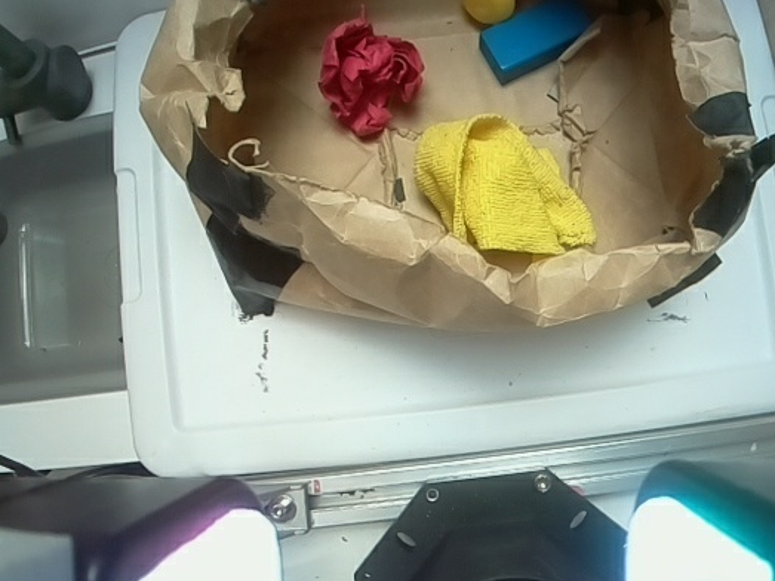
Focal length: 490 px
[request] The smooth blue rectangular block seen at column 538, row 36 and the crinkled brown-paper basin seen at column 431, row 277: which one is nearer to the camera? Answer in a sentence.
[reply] Between the smooth blue rectangular block seen at column 538, row 36 and the crinkled brown-paper basin seen at column 431, row 277, the lens is nearest to the crinkled brown-paper basin.
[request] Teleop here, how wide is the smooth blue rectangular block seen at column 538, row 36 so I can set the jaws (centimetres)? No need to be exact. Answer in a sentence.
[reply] Measured across, the smooth blue rectangular block seen at column 538, row 36 comes to 3 centimetres.
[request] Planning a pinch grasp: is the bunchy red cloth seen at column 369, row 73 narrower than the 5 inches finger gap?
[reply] yes
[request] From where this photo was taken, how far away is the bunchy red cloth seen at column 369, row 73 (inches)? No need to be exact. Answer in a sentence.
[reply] From where the picture was taken, the bunchy red cloth seen at column 369, row 73 is about 10 inches away.
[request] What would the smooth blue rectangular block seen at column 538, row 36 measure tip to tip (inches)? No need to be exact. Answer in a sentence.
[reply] The object referred to as the smooth blue rectangular block seen at column 538, row 36 is roughly 3 inches long.
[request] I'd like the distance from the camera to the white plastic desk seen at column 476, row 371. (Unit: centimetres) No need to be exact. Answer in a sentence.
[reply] From the viewpoint of this photo, the white plastic desk seen at column 476, row 371 is 28 centimetres away.
